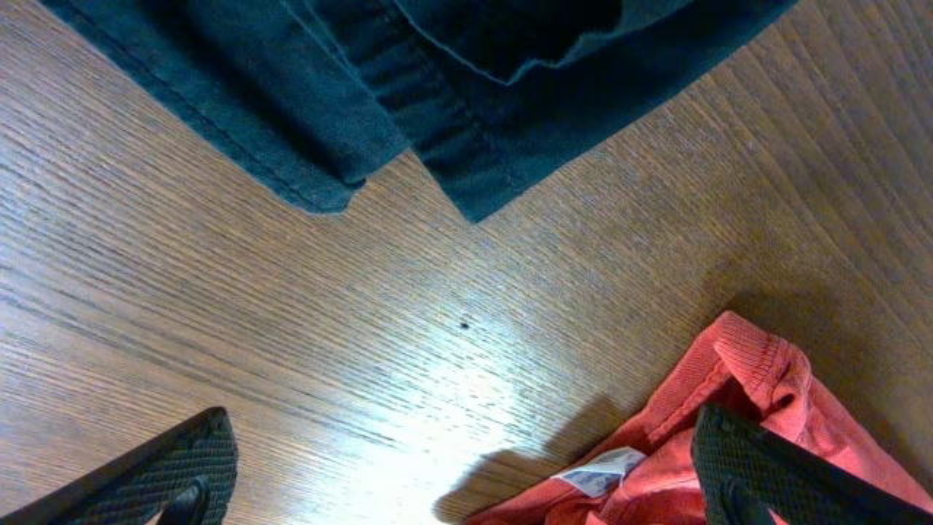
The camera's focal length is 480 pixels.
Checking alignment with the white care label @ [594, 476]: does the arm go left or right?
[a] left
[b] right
b

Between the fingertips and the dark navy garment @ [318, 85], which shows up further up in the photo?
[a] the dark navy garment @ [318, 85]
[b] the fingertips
a

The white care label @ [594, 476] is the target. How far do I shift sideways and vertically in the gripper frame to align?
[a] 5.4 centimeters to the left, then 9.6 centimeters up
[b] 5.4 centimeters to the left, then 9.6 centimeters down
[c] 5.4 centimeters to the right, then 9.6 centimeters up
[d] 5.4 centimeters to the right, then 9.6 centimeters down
d

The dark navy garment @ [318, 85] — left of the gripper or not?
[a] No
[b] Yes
b

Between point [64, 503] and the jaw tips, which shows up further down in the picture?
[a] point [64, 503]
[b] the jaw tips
a

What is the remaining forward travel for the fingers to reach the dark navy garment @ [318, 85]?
2.4 centimeters

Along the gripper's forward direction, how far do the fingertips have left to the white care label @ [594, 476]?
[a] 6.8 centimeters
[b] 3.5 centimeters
a

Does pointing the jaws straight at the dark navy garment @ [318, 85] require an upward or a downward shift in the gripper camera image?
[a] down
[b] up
b

